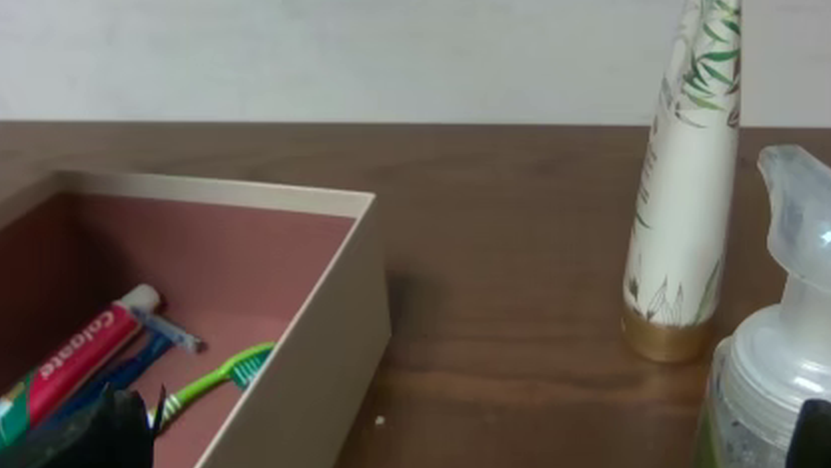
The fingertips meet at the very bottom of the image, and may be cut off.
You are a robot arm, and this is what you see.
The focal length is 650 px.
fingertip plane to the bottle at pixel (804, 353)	6.0 cm
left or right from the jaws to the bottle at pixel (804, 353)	right
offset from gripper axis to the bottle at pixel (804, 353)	right: 8.4 cm, then down: 2.8 cm
